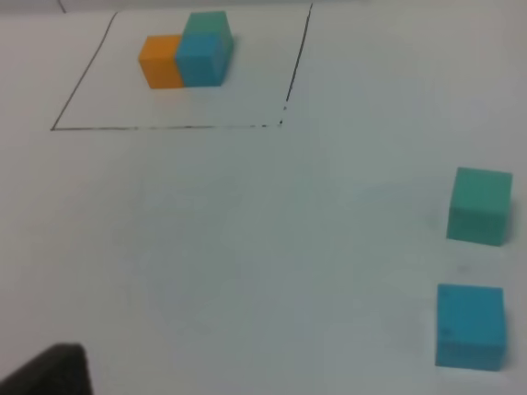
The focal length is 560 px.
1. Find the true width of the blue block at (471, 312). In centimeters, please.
roughly 3.9 centimeters
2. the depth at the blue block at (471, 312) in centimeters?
roughly 34.1 centimeters
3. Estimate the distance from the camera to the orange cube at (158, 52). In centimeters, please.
roughly 56.1 centimeters
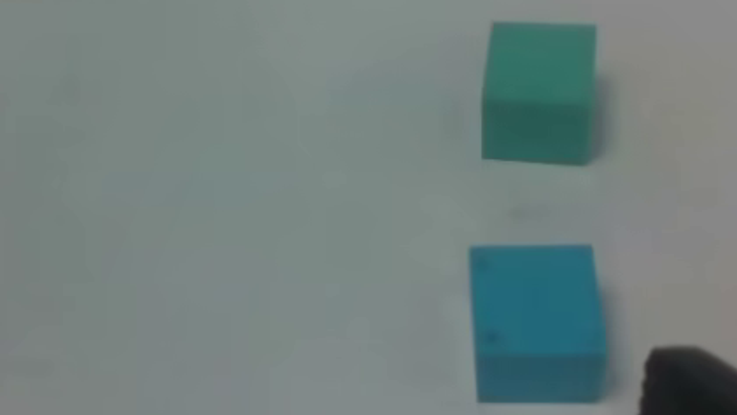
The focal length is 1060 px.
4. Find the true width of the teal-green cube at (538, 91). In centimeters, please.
roughly 3.7 centimeters
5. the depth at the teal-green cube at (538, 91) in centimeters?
roughly 38.3 centimeters
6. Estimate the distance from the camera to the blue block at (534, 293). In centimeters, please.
roughly 34.1 centimeters
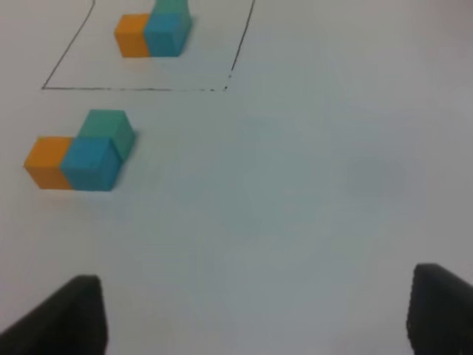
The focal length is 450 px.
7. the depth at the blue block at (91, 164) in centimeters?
roughly 42.6 centimeters
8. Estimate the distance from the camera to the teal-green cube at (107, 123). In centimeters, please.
roughly 45.8 centimeters
